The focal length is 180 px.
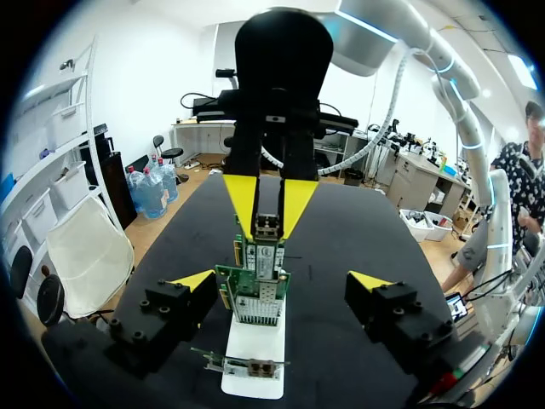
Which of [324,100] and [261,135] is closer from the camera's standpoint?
[261,135]

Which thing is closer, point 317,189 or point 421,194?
point 317,189

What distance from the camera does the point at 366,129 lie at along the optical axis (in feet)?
7.562

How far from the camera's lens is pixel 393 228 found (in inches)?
17.98

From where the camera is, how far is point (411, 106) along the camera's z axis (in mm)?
2087

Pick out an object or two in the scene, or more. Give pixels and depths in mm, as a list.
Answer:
- silver optical module [266,228]: 128 mm

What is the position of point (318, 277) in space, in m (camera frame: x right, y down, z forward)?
(0.070, 0.130, 0.314)

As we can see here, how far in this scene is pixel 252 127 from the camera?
140 millimetres

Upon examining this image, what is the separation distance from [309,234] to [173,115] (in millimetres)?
2858

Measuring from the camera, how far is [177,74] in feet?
5.967

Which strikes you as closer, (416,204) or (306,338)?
(306,338)

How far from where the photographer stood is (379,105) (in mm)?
2281

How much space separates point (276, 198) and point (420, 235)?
177.5cm

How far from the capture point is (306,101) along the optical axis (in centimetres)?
13.9

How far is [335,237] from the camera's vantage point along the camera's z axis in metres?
0.412

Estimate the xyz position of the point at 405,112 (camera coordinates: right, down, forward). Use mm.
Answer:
(2140, -1632, 2181)

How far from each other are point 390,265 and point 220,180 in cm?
57.8

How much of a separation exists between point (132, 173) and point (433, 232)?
3.314m
